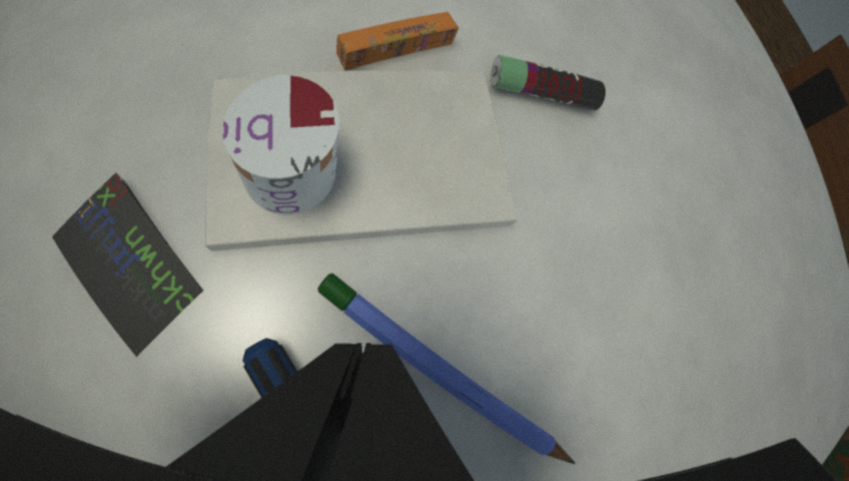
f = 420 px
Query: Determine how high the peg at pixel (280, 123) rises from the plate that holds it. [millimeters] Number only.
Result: 39
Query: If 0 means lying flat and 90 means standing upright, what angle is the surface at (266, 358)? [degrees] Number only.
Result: 7
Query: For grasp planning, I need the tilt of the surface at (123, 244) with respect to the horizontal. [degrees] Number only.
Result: 9
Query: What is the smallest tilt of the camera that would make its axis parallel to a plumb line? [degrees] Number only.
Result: 19
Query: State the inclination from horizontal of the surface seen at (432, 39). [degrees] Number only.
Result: 90
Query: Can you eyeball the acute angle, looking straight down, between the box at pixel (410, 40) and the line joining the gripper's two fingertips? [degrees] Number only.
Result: 26
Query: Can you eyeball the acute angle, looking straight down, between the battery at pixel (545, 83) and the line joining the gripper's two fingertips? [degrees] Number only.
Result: 1
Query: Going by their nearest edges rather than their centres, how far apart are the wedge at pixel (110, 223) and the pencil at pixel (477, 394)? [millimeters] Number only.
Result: 50
